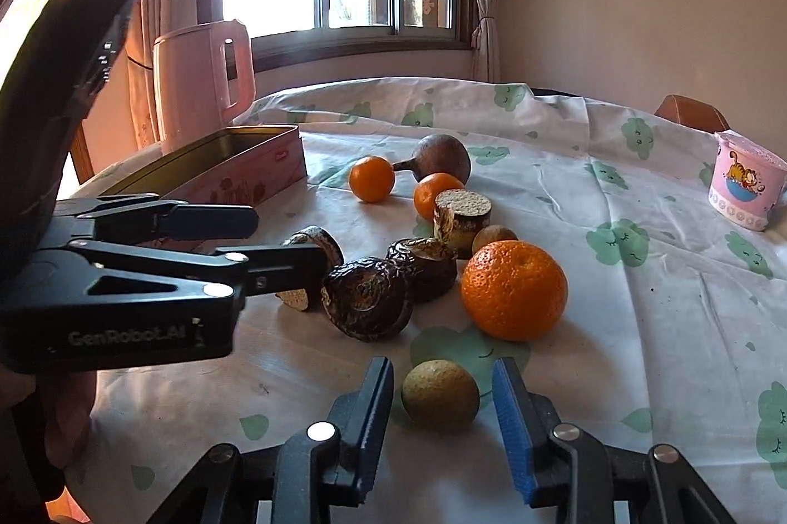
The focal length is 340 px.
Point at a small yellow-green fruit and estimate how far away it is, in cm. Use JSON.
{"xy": [440, 394], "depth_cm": 10.2}
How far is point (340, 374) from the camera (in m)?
0.131
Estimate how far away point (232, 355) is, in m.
0.133
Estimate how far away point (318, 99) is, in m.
0.447
